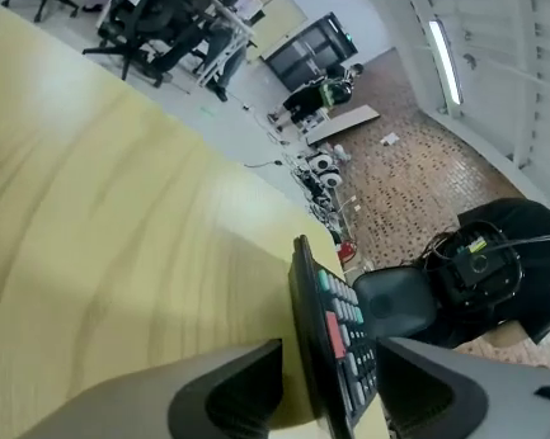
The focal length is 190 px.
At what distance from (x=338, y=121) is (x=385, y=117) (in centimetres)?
110.0

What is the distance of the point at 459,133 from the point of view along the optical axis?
2.06m

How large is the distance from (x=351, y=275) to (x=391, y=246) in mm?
835

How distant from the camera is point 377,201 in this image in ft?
8.70

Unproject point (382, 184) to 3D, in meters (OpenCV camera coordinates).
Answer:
(1.667, -0.604, 2.732)

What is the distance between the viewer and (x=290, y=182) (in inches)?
89.75

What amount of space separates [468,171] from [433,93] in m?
1.76

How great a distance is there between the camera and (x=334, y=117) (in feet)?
15.61

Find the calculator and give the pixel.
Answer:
(332,343)

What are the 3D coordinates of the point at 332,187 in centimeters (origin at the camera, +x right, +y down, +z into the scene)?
(100.4, -60.4, 337.6)

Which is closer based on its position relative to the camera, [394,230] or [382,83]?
[394,230]

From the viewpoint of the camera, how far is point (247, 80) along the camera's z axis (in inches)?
125.96

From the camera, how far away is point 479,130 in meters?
1.84

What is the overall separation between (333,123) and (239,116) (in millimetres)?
2906

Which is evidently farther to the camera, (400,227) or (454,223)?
(400,227)

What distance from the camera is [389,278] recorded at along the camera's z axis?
534mm

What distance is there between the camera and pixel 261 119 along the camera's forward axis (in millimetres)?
2651

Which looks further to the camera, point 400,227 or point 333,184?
point 333,184
